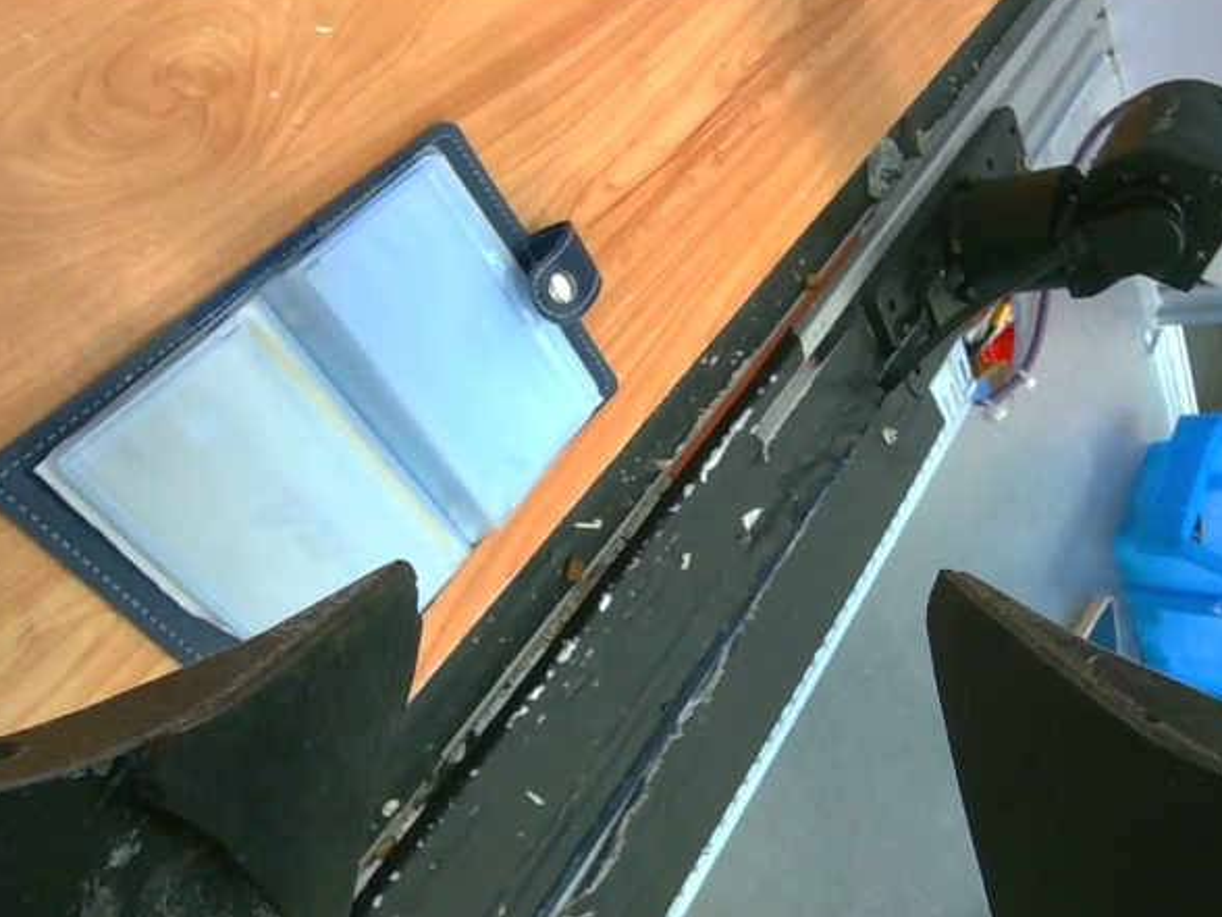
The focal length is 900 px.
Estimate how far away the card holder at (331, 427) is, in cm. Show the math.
True size ≈ 16.3 cm
Opposite edges: (111, 603), (584, 247)
Size in pixels = √((584 − 111)² + (603 − 247)²) = 592 px
Distance from the camera = focal length × true size ÷ size in pixels = 900 × 16.3 ÷ 592 = 24.8 cm
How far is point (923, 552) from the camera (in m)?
0.492
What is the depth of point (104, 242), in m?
0.208
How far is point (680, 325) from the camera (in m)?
0.349
